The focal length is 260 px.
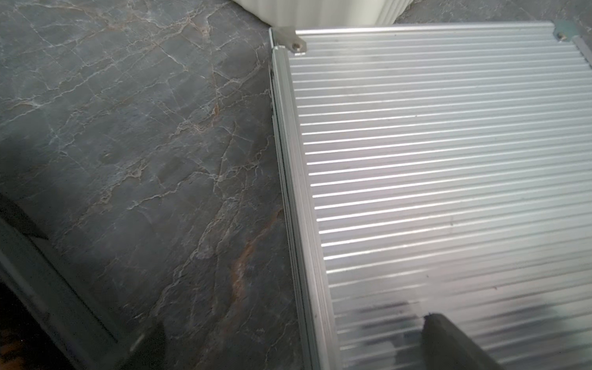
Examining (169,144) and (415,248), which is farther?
(169,144)

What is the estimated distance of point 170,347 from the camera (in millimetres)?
141

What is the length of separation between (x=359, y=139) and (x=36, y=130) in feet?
0.709

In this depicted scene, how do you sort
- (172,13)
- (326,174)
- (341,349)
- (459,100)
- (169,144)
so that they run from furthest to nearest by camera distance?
1. (172,13)
2. (169,144)
3. (459,100)
4. (326,174)
5. (341,349)

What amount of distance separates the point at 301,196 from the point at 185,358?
10.6 cm

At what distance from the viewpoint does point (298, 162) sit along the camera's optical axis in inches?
4.84

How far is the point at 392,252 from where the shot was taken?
0.113m

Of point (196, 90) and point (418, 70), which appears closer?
point (418, 70)

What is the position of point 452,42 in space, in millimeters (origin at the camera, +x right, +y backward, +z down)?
(96, -162, -82)

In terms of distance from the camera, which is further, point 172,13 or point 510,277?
point 172,13

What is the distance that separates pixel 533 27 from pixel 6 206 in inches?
13.13

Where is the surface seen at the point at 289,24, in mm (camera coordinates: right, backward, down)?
(-5, -219, -126)

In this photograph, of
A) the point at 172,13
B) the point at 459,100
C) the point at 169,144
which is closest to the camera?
the point at 459,100

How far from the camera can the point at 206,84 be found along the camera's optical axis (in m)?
0.208

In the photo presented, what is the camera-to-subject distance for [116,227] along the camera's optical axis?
16.1 centimetres

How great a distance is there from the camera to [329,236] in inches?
4.43

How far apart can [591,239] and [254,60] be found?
9.24 inches

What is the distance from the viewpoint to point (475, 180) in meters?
0.129

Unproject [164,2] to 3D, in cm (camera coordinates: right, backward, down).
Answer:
(-12.0, -23.7, -15.6)

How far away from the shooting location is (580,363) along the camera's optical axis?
4.08 inches

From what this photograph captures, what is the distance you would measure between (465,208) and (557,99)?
0.326 feet

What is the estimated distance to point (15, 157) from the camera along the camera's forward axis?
17.0 centimetres

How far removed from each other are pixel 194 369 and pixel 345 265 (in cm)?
10.1
